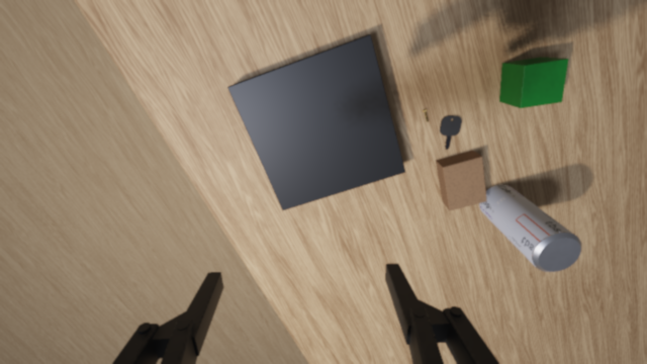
### Where along the depth axis is the block located at (533, 82), counting from the camera in inches? Number only.
14.0

### Distance of the key located at (450, 127) from camera < 9.3 in? Reply YES or NO.
NO

### I'm wondering how far the can located at (531, 230) is from the key located at (450, 127). [inches] Number only.
6.1

### which is nearer, the box located at (320, 123) or the surface at (98, 261)
box located at (320, 123)

### How far do you reckon the block located at (533, 82) is from the box located at (320, 123) in inches? Number only.
9.6

